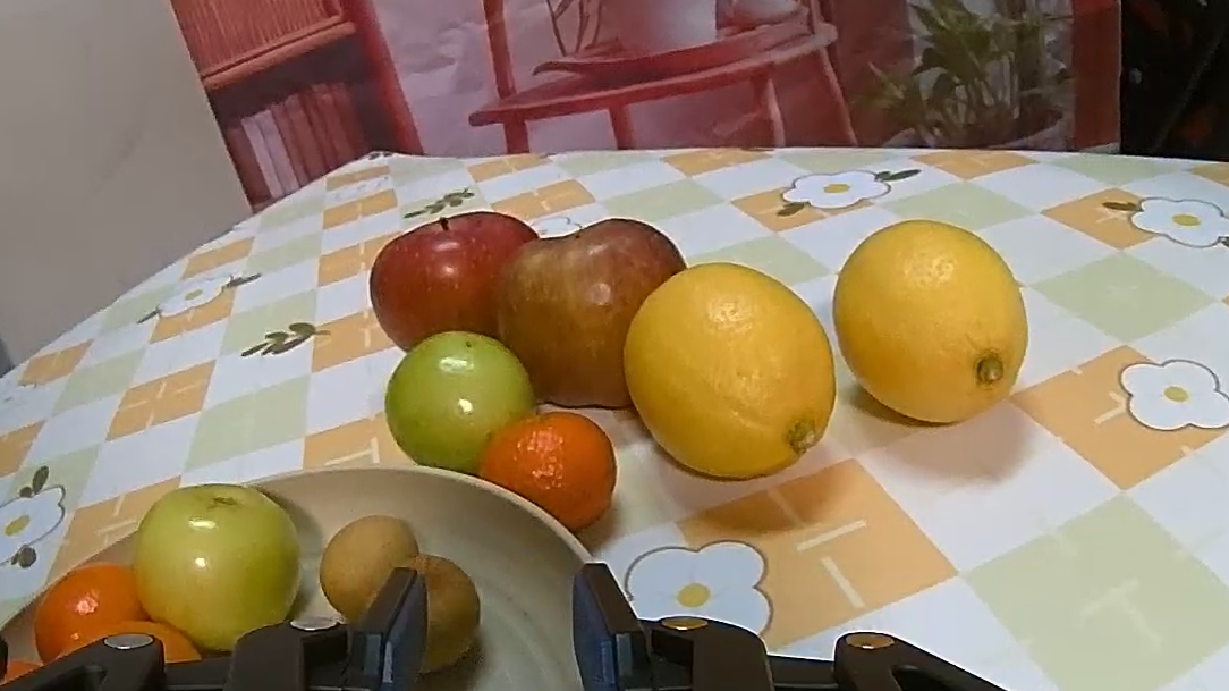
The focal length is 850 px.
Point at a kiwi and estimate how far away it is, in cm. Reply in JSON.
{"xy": [358, 558], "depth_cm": 19.8}
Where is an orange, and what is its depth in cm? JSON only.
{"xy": [553, 462], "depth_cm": 22.5}
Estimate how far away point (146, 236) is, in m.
1.25
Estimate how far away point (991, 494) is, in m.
0.20
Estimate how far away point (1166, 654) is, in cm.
13.5
